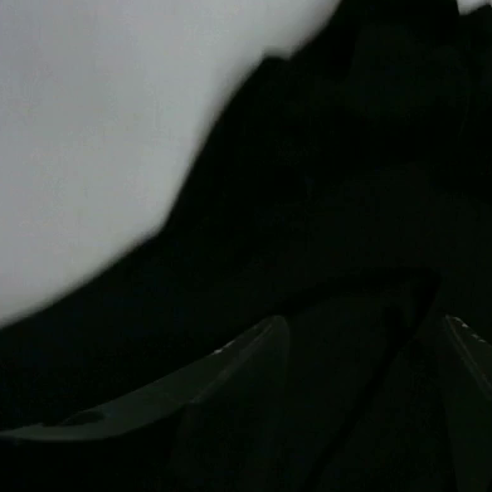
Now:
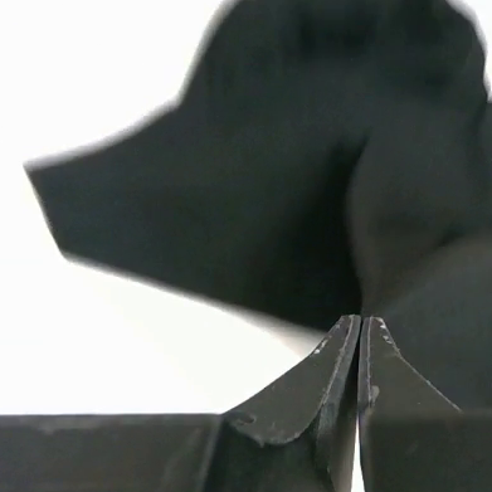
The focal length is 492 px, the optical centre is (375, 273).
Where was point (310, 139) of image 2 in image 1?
[349, 273]
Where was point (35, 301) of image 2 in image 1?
out of view
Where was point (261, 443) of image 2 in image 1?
on the gripper
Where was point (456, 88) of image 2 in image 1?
out of view
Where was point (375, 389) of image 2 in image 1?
on the gripper
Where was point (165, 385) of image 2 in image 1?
out of view
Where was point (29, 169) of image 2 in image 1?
out of view
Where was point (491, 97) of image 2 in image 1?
out of view
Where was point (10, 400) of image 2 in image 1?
out of view
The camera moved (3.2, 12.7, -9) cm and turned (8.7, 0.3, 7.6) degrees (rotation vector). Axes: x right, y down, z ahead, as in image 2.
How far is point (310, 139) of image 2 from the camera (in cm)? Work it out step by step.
Same point in image 1: (349, 273)
Lens distortion: small
Without the rotation = (349, 273) rotated by (-8.7, -0.3, -7.6) degrees = (351, 352)
Parallax in y = 352 - 139 = 213 px
Pixels from centre = 352 - 273 = 79 px
Depth = (focal length × move down - pixels from centre × move ahead) / parallax = (492 × 12.7 - 79 × (-9)) / 213 = (6248.4 - (-711)) / 213 = 6959.4 / 213 = 32.7 cm
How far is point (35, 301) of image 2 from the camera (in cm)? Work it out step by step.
Same point in image 1: out of view, so can't triangulate
Estimated depth ≈ 24.2 cm
